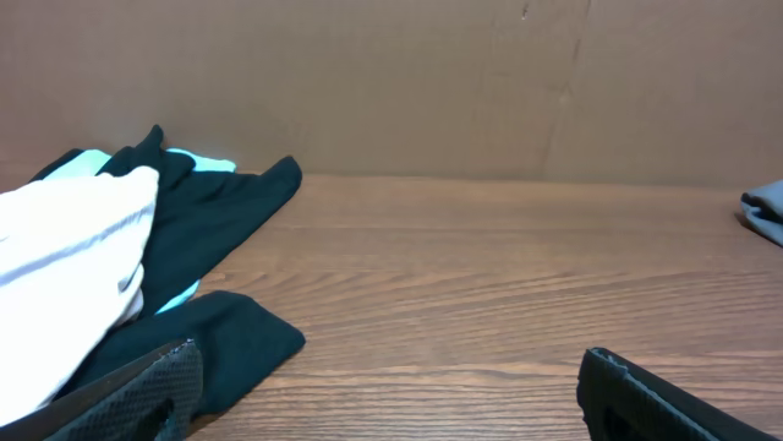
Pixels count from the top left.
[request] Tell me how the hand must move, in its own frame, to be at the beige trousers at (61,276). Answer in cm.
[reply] 24 left, 9 down and 17 forward
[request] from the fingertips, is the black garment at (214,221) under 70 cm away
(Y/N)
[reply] Y
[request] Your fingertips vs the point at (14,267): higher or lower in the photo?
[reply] lower
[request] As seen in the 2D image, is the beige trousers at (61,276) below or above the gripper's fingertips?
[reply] above
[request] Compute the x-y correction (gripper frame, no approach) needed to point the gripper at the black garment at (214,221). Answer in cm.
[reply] 20 left and 12 down
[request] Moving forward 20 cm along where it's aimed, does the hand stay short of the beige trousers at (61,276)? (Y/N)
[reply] N
